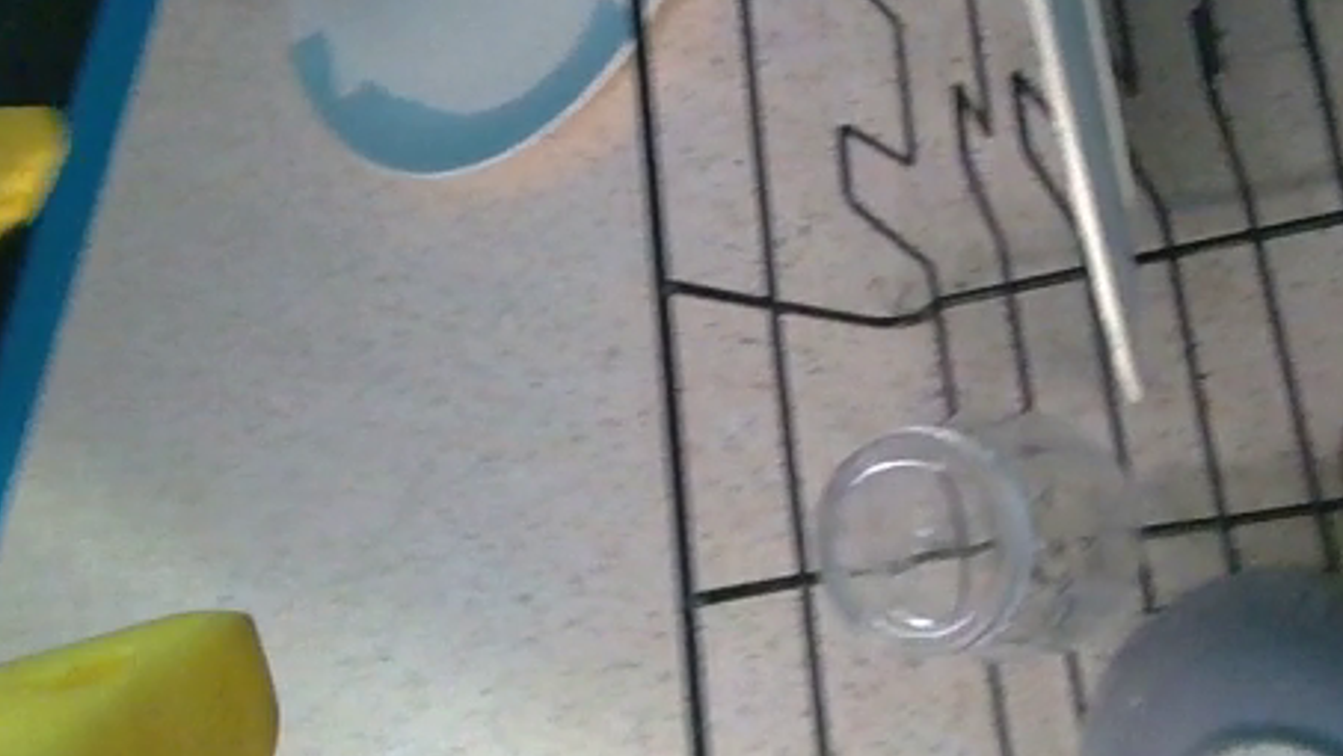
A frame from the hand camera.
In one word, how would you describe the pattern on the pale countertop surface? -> Speckled
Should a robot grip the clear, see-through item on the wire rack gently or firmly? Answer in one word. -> Gently
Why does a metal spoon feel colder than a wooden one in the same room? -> Metal conducts heat away from your hand faster than wood does.
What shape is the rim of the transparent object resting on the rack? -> Round, like a circle
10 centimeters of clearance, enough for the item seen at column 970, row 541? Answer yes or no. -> Yes.
